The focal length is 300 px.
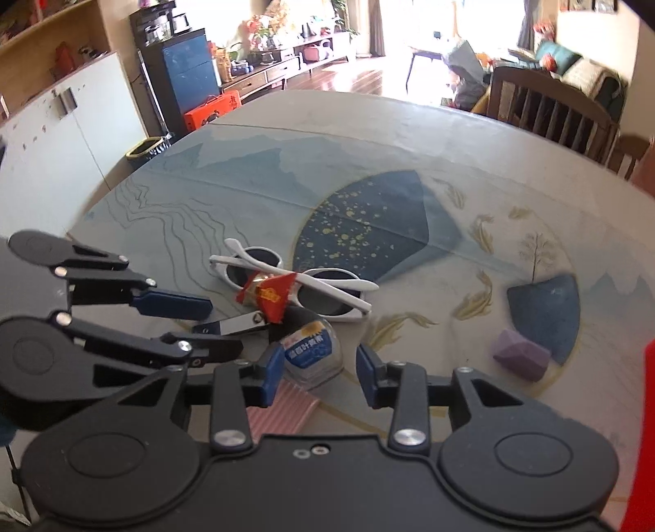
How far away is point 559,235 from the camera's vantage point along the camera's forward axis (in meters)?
0.226

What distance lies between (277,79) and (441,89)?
1.545 meters

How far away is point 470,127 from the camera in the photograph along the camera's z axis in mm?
365

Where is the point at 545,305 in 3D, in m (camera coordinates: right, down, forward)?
(0.169, 0.019, 0.185)

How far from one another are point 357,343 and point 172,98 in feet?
7.308

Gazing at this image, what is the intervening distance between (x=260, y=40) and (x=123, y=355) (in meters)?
3.280

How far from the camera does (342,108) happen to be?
0.420m

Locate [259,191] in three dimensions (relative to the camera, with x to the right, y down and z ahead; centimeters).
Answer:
(-6.4, -9.0, 29.6)

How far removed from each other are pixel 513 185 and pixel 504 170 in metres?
0.030

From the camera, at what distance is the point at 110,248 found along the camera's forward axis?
26.9cm

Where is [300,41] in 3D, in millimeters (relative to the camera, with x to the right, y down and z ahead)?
(-241, -2657, 2642)

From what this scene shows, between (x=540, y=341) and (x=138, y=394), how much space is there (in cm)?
22.6

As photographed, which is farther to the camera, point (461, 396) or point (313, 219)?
point (313, 219)

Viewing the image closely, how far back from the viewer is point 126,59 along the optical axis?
135.0 centimetres

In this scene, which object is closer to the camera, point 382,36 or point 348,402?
point 348,402

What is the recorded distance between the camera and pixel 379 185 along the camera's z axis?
283mm

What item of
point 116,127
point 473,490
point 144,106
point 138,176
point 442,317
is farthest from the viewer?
point 144,106

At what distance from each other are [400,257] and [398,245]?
0.013 metres

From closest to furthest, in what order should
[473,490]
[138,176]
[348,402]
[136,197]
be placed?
[473,490]
[348,402]
[136,197]
[138,176]

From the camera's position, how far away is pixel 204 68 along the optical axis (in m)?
1.728

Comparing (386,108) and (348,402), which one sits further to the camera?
(386,108)

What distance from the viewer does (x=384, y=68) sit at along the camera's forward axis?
3.193 metres

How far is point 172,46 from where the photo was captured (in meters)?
1.409
